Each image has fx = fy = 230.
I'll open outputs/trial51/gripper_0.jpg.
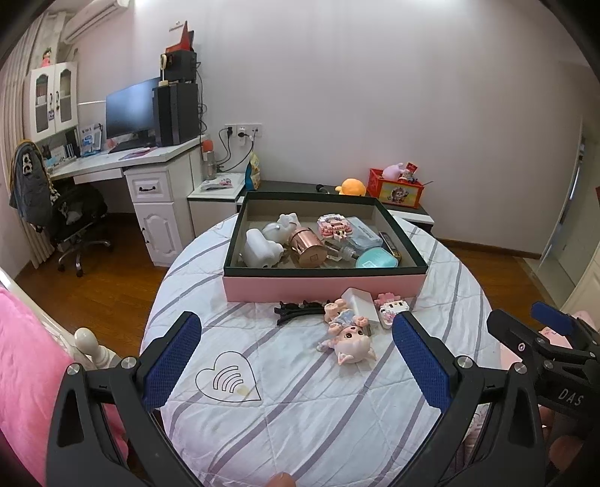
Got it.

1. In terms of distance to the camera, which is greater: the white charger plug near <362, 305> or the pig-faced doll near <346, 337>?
The white charger plug is more distant.
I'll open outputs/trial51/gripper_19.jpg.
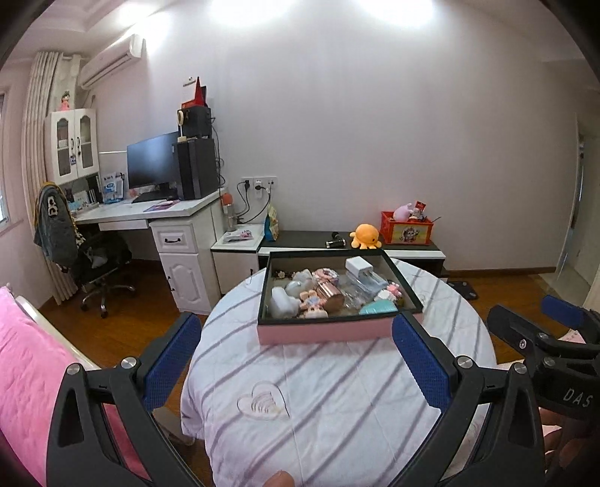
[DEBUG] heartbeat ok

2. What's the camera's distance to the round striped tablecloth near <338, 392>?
Estimated at 26.9 cm.
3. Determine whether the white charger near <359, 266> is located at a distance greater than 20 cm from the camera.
Yes.
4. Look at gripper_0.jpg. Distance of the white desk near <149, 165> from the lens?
95.0 cm, roughly.
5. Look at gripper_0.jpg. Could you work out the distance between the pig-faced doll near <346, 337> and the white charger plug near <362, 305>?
About 5.7 cm.
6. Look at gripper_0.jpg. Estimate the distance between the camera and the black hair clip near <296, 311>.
The camera is 28.3 cm from the black hair clip near <296, 311>.
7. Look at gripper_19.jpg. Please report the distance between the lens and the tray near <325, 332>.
35.0 cm.
